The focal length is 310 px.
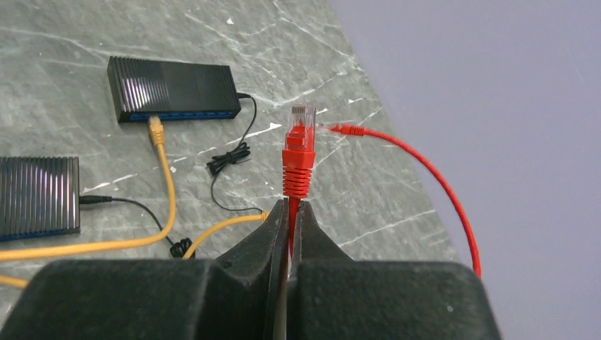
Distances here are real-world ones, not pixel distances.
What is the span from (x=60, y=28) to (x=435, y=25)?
1.758ft

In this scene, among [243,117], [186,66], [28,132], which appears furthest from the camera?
[243,117]

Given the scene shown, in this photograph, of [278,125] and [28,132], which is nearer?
[28,132]

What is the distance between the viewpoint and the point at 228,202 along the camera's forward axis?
0.380 meters

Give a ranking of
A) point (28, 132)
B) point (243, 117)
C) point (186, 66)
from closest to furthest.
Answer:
point (28, 132)
point (186, 66)
point (243, 117)

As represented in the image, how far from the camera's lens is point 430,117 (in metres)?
0.588

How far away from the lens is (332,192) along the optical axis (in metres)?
0.489

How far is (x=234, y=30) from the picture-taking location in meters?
0.472

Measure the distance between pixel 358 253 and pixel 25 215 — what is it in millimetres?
399

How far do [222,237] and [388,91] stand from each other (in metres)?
0.449

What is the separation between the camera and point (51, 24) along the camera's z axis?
1.063ft

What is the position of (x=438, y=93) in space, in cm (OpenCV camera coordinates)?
(24.3, -13.7, 56.3)

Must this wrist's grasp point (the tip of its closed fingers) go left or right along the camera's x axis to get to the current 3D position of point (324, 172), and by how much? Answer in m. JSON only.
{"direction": "right", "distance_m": 0.036}

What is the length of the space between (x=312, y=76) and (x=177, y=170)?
11.77 inches

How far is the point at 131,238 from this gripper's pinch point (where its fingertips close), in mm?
238

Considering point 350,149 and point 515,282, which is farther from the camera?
point 515,282

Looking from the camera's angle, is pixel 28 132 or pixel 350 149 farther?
pixel 350 149

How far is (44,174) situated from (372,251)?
43.0cm

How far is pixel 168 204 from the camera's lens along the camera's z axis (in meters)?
0.338

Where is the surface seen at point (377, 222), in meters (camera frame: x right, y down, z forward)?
(0.122, 0.093, 0.527)

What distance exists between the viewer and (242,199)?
1.290 feet

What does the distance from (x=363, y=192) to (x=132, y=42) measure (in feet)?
1.313

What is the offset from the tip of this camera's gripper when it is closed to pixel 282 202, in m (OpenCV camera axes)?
(-0.005, -0.004, -0.011)

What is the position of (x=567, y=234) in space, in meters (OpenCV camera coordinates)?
(0.427, 0.108, 0.497)

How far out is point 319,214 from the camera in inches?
18.09

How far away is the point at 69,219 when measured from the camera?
261mm

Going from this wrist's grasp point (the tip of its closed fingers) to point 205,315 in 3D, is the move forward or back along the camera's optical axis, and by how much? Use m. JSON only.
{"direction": "back", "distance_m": 0.115}
